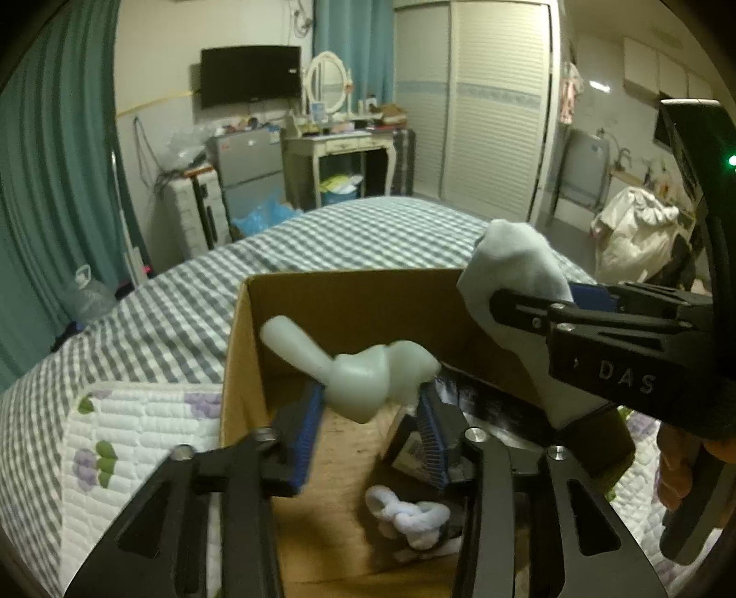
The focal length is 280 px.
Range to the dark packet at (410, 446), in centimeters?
About 15.4 centimeters from the camera.

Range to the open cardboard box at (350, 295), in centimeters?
About 19.3 centimeters from the camera.

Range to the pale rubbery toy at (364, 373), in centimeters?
About 11.1 centimeters from the camera.

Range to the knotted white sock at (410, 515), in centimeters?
About 12.3 centimeters from the camera.

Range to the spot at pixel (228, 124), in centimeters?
About 131.6 centimeters from the camera.

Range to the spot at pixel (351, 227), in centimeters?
About 44.8 centimeters from the camera.

